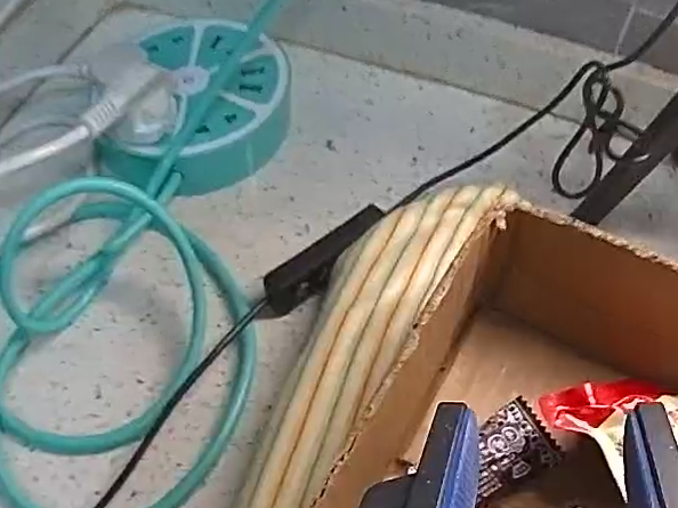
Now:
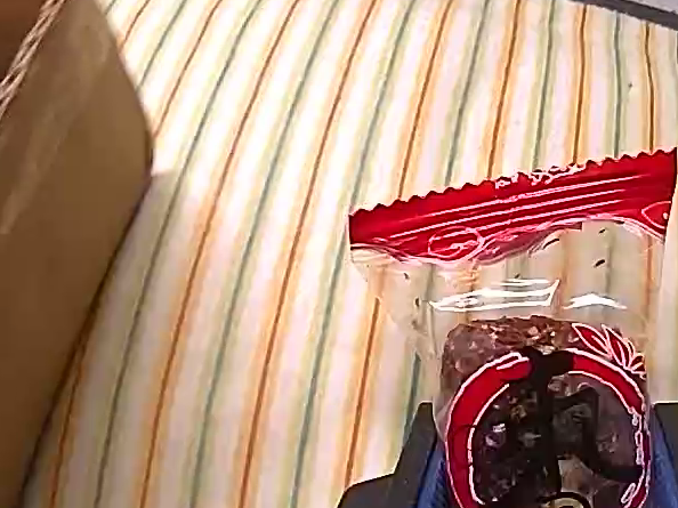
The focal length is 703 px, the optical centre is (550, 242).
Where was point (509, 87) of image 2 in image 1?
out of view
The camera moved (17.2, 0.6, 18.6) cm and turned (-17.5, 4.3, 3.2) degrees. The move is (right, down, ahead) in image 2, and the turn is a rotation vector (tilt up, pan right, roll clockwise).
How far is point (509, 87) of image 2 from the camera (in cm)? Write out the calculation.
Match in image 1: out of view, so can't triangulate
Estimated depth ≈ 16.3 cm
